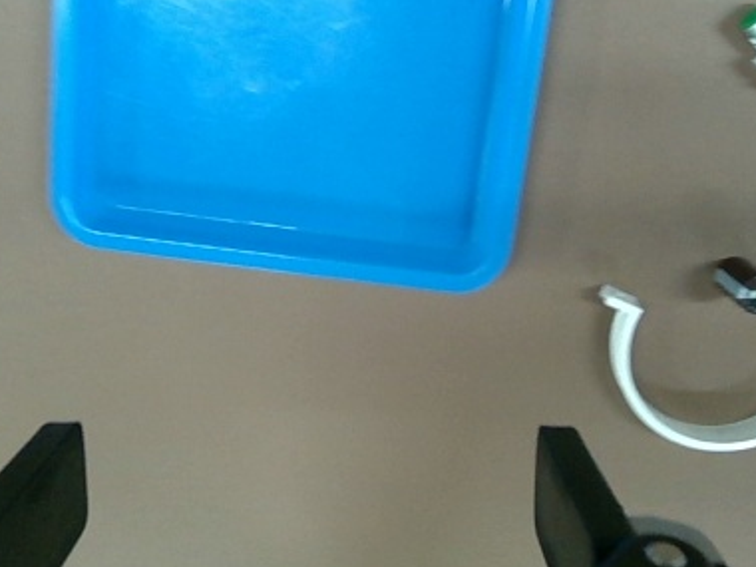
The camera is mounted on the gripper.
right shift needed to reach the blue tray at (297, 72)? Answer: No.
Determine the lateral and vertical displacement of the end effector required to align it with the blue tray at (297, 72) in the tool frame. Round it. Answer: Left 3cm and up 10cm.
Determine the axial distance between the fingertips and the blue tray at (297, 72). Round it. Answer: 40cm.
